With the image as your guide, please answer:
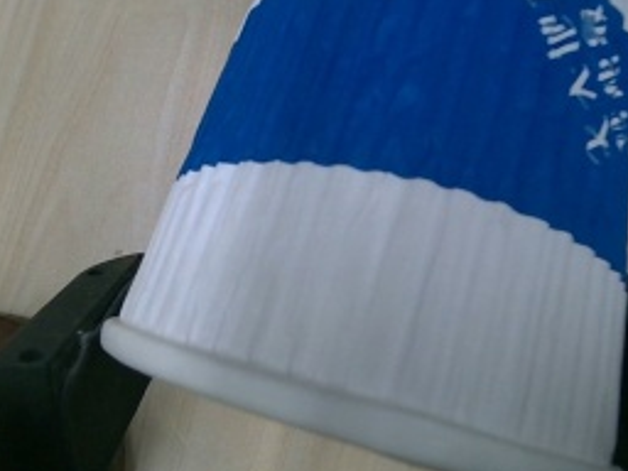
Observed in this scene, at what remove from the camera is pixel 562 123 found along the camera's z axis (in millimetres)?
66

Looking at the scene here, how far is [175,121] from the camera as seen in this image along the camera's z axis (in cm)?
21.1

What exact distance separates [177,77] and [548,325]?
187 millimetres

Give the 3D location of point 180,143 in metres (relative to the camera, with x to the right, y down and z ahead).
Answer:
(-0.053, -0.036, 0.210)

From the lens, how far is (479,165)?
6.4 centimetres

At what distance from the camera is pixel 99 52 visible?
8.44 inches

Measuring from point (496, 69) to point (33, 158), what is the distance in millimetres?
196

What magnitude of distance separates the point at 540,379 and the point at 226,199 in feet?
0.141

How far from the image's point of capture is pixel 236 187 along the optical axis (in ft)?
0.220

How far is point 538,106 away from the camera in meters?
0.066

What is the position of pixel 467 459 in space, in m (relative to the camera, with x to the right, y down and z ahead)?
(0.016, 0.024, 0.057)

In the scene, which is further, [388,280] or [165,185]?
[165,185]

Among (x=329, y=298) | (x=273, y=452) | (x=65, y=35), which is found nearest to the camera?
(x=329, y=298)

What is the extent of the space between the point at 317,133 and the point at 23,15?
208mm

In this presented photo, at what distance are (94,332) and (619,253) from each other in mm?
71

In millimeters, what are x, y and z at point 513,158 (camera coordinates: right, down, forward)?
(24, -9, 64)

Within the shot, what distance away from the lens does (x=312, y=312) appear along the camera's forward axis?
0.198ft

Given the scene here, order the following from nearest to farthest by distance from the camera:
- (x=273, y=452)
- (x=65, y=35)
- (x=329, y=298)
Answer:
(x=329, y=298)
(x=273, y=452)
(x=65, y=35)

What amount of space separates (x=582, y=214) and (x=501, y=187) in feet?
0.037

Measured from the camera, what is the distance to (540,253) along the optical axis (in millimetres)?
64

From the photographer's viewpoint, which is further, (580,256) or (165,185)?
(165,185)

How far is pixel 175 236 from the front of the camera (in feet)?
0.230

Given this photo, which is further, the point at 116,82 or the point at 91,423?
the point at 116,82
